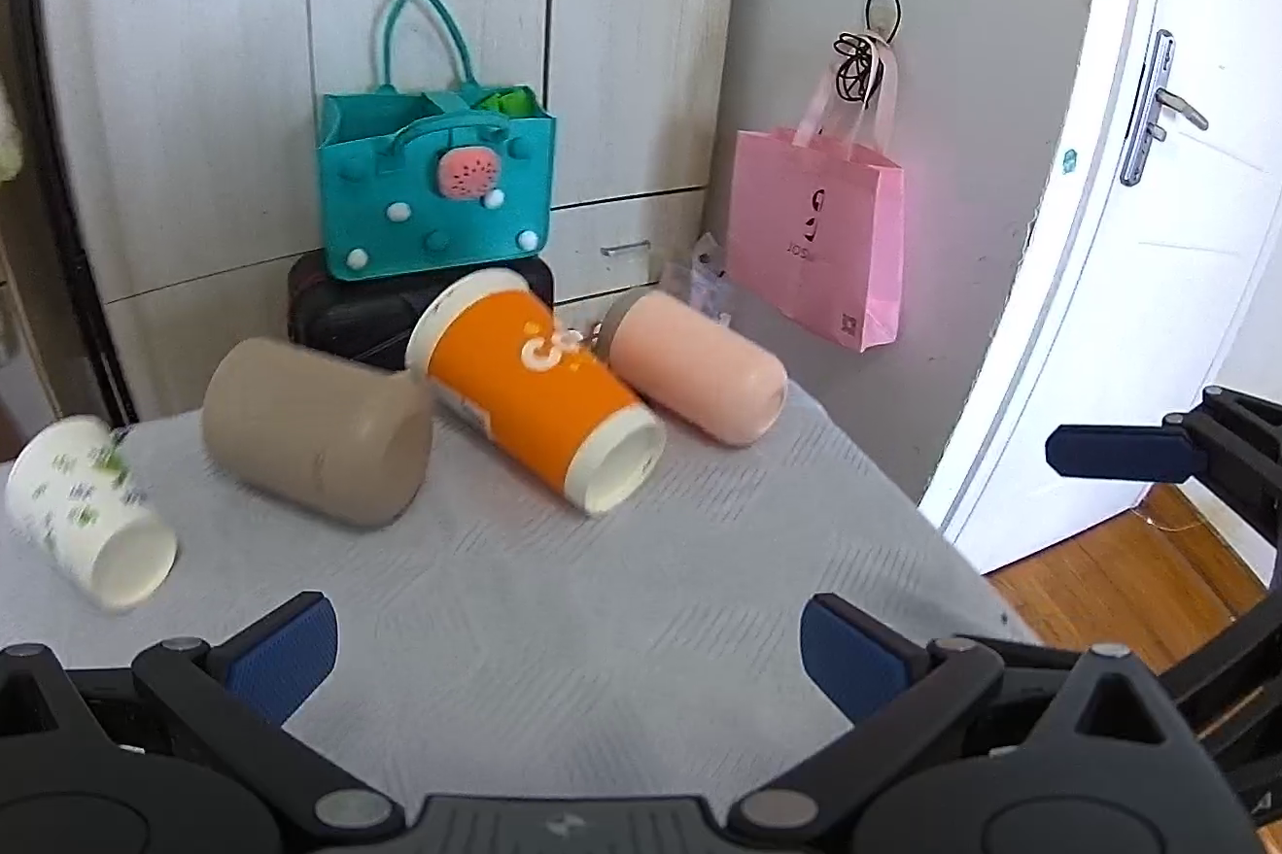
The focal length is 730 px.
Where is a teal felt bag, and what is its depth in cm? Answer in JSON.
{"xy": [441, 178], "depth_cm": 79.2}
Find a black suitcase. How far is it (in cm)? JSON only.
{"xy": [365, 323], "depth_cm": 87.4}
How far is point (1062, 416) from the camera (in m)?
0.953
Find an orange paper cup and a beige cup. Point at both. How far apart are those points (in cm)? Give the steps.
Orange paper cup: pixel (490, 345), depth ≈ 37.8 cm
Beige cup: pixel (322, 432), depth ≈ 32.0 cm
Offset across the image ≈ 8.6 cm
Depth offset = 37.8 − 32.0 = 5.8 cm
Total distance = √(offset across the image² + depth offset²) = √(8.6² + 5.8²) = 10.4 cm
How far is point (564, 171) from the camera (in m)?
1.120
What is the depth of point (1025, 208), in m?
0.692
